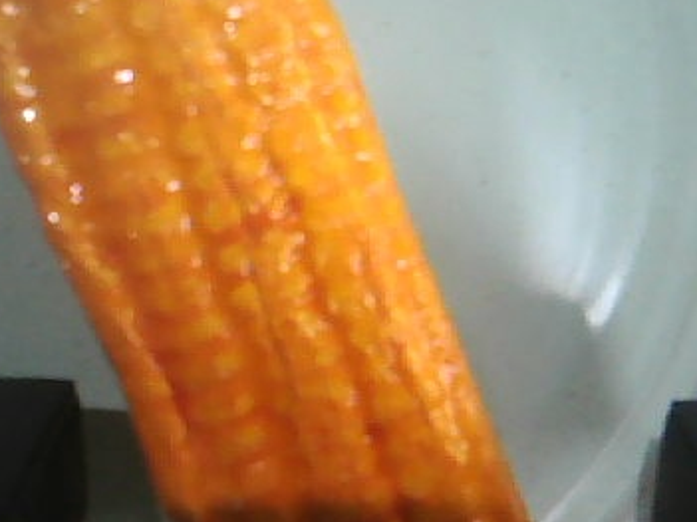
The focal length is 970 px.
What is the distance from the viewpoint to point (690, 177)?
0.469 ft

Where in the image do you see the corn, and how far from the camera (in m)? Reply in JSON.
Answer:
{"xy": [245, 298], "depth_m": 0.103}

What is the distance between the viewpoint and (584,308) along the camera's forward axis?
14.6 cm

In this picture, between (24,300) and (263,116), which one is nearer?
(263,116)

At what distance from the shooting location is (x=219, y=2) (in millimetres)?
100

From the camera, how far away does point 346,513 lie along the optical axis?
102mm

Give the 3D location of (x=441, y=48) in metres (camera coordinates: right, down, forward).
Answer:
(0.014, -0.031, 0.140)

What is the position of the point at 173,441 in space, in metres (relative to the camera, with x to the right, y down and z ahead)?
(-0.018, 0.019, 0.103)

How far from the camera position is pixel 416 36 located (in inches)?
5.48

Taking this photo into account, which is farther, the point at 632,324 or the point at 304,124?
the point at 632,324

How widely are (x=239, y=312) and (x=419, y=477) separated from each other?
0.026 m

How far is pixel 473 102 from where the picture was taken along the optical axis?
0.463 ft

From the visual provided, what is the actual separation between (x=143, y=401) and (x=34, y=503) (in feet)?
0.050

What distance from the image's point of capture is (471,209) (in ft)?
0.468

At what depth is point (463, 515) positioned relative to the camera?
104 mm

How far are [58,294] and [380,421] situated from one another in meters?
0.056

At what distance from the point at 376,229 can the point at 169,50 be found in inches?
1.12
